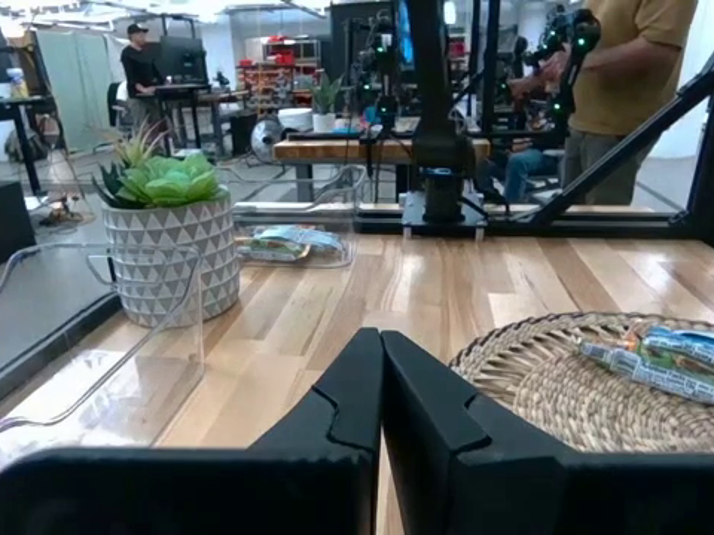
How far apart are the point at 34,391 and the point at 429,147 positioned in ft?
1.82

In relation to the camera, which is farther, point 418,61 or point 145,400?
point 418,61

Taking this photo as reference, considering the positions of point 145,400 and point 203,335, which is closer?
point 145,400

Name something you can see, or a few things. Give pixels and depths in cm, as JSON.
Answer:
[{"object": "table", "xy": [369, 283], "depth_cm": 59.5}]

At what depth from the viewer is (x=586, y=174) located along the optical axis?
70.2 centimetres

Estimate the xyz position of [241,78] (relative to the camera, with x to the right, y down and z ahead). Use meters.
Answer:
(-1.207, -1.977, 4.991)

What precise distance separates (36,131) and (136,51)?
125.7 centimetres

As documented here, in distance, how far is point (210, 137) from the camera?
5264 mm

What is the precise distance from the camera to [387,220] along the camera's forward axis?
2.576 ft

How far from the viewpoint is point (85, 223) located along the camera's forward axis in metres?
4.09

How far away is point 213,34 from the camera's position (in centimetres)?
485.1

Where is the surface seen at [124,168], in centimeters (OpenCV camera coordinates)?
(-23.3, -9.9, 47.3)

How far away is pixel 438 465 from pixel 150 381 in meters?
0.40

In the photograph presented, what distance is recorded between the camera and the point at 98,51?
458.5cm

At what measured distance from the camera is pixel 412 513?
7.7 centimetres

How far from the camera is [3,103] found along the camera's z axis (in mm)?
3752

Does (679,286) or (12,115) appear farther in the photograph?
(12,115)

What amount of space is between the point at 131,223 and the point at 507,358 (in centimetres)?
36.9
